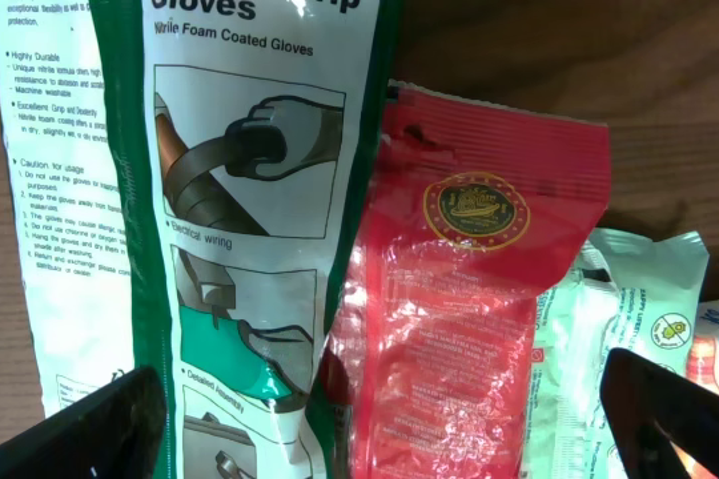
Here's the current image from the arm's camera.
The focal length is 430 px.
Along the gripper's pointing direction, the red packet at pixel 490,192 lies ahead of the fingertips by 4.6 cm.
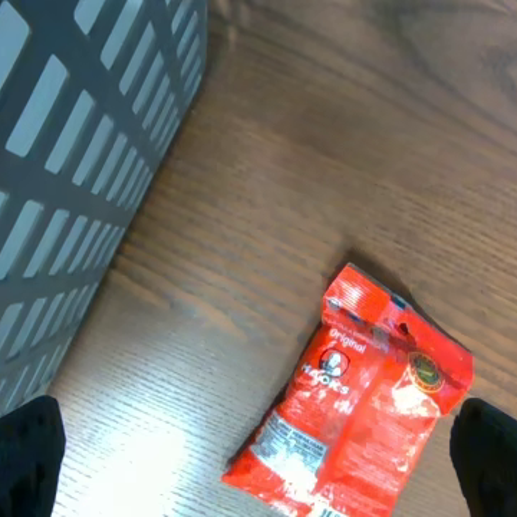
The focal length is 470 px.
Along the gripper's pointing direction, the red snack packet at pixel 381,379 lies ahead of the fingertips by 15.6 cm.
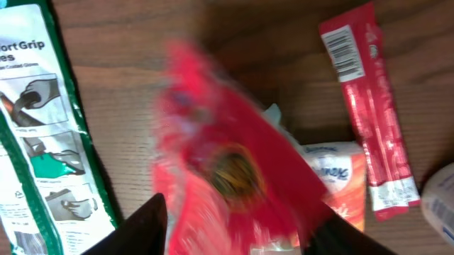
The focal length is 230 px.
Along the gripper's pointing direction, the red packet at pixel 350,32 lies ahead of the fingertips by 8.5 cm.
